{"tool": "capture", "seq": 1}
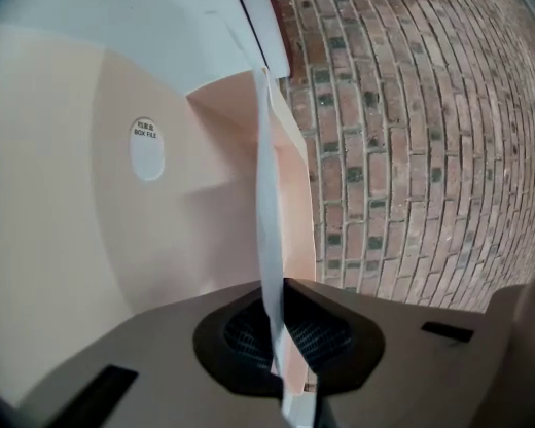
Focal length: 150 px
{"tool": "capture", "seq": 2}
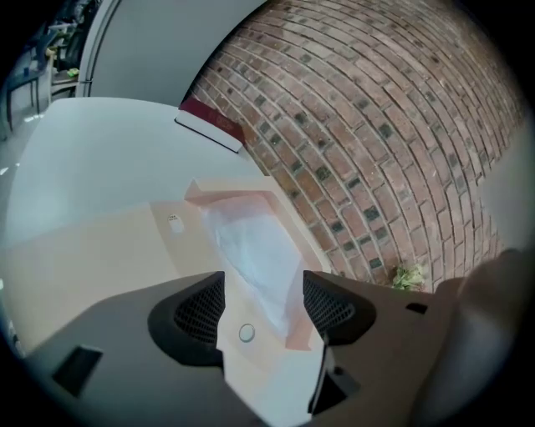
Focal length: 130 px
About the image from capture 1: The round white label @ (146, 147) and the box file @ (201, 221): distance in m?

0.063 m.

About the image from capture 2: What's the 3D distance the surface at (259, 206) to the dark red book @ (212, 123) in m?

0.315 m.

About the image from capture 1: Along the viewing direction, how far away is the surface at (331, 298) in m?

0.078 m.

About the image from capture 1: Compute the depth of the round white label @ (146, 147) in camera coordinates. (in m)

0.074 m.

